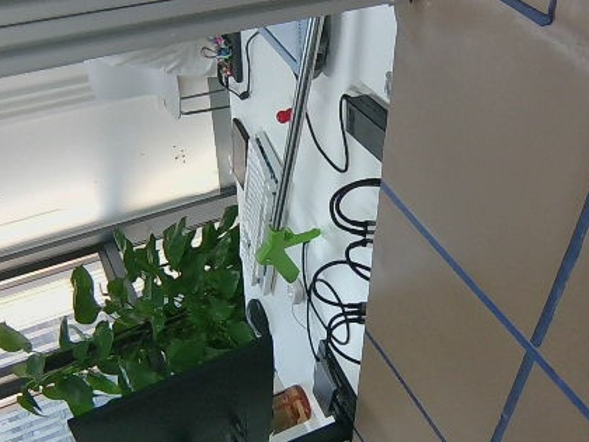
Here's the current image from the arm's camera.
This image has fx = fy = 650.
How much more distant from the viewpoint is the surface at (x=323, y=100) than the surface at (x=578, y=181)? [cm] Leave out the unit.
=> 50.7
what is distance of the surface at (x=267, y=341) to the camera
[cm] Leave out the unit.
=> 102.7
Is the surface at (x=319, y=173) at less than 41cm from the camera? (yes/no)
=> No.
From where this photo was taken, how far away is the surface at (x=387, y=174)? [cm] Leave out the unit.
=> 65.1
Give me the direct distance from the surface at (x=502, y=58) to the surface at (x=319, y=173). [cm] Leave out the unit.
=> 58.1
Which of the surface at (x=502, y=58) and the surface at (x=394, y=134) is the camera farther from?
=> surface at (x=394, y=134)
Please estimate how far the surface at (x=387, y=174) lies from the surface at (x=394, y=134). [cm] Leave out the unit.
=> 5.1
How far is the surface at (x=578, y=181) located from the surface at (x=267, y=341)? [cm] Leave out the unit.
=> 69.0
